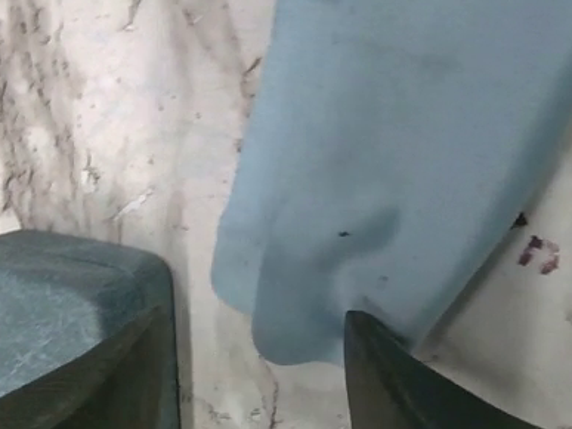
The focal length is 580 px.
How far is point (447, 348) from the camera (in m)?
0.144
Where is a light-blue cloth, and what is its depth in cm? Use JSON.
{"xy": [448, 17], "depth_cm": 12.2}
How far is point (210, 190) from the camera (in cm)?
16.1
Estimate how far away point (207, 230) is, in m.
0.166
